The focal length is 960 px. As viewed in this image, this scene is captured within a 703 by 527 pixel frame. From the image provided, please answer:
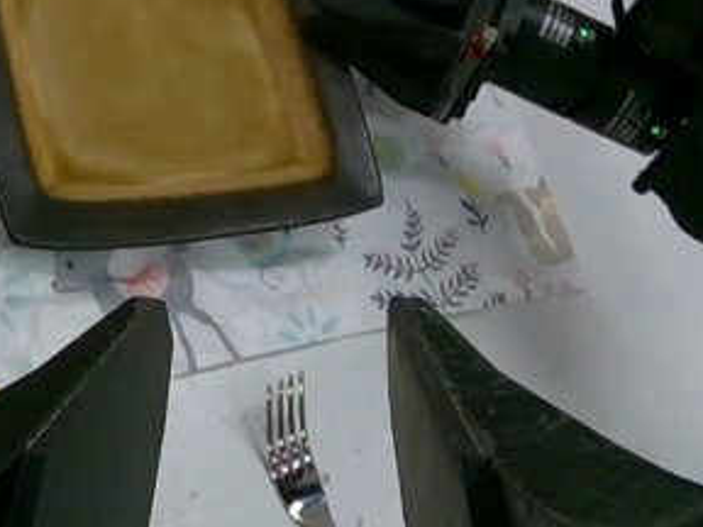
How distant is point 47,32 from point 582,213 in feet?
1.25

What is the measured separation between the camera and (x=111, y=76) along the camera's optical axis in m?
0.45

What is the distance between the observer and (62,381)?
10.4cm

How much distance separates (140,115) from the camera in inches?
17.98

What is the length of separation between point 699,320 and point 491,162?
20.9 centimetres

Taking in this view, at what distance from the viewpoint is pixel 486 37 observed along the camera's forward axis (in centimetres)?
48.0

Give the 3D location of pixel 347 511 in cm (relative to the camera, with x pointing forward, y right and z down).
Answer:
(45.4, -0.2, 11.5)

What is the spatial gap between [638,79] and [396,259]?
15.9 cm

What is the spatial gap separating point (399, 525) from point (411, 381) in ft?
1.21

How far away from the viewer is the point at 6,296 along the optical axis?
0.39 meters

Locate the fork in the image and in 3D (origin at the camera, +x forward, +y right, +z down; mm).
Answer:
[316, 513], at (438, -16, 113)

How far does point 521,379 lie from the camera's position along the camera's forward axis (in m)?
0.56

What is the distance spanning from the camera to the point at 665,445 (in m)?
0.62

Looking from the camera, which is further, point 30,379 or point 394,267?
point 394,267

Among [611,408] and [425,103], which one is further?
[611,408]

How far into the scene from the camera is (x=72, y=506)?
91mm

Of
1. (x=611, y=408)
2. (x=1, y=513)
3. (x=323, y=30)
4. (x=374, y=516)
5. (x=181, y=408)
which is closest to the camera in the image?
(x=1, y=513)

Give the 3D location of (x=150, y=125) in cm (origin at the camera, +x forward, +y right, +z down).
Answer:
(45.9, -9.8, -6.7)
